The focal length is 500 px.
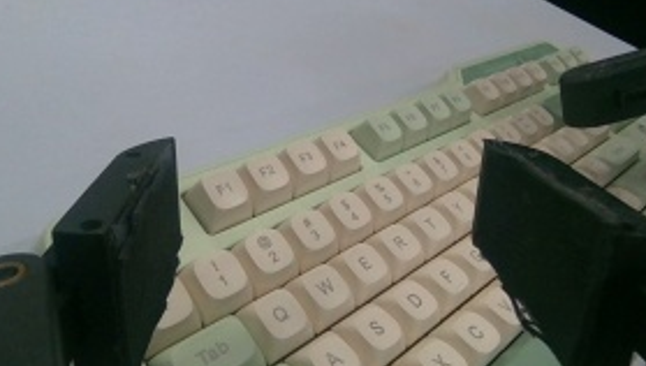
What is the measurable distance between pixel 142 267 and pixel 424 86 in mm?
291

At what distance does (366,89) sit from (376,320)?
0.631 ft

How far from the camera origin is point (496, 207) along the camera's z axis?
0.10 m

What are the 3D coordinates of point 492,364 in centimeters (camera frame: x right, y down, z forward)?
(5.3, 5.7, 16.6)

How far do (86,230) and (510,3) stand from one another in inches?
21.39

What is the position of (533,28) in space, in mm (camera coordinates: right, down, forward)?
(195, -144, 483)

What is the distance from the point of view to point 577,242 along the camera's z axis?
79mm

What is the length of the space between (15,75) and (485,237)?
237 mm

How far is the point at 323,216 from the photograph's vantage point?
176mm

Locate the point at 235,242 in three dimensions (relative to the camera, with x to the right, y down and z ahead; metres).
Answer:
(-0.029, 0.019, 0.164)

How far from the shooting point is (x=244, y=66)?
30.1cm

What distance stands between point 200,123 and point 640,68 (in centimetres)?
19.8

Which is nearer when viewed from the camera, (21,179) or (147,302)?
(147,302)

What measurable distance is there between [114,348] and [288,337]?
7.7cm

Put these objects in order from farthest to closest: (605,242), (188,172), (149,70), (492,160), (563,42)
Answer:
(563,42) > (149,70) > (188,172) > (492,160) > (605,242)

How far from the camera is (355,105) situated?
30.0 centimetres

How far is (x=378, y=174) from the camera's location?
0.694 feet

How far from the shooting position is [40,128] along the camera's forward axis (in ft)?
0.70

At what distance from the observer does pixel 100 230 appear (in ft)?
0.22

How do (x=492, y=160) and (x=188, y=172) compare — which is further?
(x=188, y=172)

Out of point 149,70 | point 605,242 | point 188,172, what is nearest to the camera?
point 605,242

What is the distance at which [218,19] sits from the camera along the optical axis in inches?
13.15

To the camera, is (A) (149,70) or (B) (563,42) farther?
(B) (563,42)
